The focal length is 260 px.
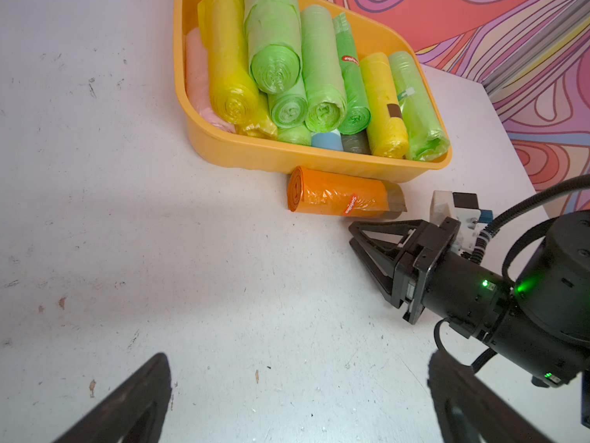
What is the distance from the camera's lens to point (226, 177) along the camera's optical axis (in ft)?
0.955

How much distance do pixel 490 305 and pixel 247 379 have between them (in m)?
0.213

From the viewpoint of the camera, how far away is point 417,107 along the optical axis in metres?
0.332

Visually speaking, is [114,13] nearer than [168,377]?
No

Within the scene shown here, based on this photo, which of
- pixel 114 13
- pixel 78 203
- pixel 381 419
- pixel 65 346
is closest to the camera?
pixel 65 346

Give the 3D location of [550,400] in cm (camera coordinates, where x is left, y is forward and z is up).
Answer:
(-35.6, 36.2, -23.3)

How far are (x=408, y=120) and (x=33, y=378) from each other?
0.419m

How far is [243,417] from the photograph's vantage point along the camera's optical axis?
0.219 meters

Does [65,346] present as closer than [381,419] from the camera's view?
Yes

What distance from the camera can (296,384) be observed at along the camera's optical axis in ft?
0.799

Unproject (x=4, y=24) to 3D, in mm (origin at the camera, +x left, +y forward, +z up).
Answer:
(284, 256, 180)

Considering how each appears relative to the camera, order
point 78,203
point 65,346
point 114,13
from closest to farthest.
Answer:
point 65,346, point 78,203, point 114,13

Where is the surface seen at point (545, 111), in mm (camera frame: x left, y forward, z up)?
(-582, 601, 240)

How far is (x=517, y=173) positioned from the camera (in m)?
0.562

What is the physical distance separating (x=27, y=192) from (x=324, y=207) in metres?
0.261

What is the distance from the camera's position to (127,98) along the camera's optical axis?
27.9cm

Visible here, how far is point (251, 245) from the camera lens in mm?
274

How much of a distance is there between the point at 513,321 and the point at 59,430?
336 mm

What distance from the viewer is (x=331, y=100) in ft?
0.858

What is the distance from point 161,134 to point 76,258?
13.7 centimetres

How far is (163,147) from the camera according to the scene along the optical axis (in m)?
0.275

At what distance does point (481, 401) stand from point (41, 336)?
0.262 metres

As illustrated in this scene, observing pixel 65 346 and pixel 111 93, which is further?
pixel 111 93
